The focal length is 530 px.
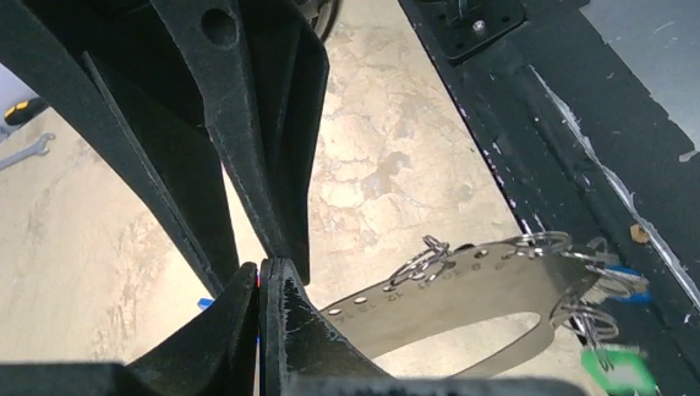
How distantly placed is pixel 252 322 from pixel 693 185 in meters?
0.318

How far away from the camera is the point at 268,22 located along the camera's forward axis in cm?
15.1

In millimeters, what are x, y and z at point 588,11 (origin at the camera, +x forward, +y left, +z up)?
(412, -179, 142)

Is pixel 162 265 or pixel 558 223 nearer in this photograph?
pixel 558 223

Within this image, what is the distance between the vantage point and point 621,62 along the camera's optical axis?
383mm

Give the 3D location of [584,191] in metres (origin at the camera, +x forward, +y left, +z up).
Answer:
(0.361, -0.153, 0.005)

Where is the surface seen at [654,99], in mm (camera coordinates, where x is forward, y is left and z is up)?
(364, -199, 65)

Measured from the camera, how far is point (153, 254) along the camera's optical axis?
20.67 inches

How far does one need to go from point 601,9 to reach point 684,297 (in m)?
0.218

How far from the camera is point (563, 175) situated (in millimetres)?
373

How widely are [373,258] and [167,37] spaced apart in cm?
29.3

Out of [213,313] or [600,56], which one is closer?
[213,313]

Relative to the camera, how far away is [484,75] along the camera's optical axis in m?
0.435

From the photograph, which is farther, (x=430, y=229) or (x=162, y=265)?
(x=162, y=265)

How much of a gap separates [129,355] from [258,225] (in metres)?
0.413

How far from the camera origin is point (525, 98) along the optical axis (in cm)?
40.8

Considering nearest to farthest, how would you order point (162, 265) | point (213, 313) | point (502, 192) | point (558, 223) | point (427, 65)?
1. point (213, 313)
2. point (558, 223)
3. point (502, 192)
4. point (427, 65)
5. point (162, 265)

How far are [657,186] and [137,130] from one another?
12.62 inches

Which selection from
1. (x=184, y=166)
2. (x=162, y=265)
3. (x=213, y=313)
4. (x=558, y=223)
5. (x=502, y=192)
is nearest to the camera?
(x=213, y=313)

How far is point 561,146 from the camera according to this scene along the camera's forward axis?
15.00 inches

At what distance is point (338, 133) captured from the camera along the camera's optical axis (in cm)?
48.1

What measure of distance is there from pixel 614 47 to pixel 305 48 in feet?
1.012

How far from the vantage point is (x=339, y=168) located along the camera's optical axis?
1.523ft
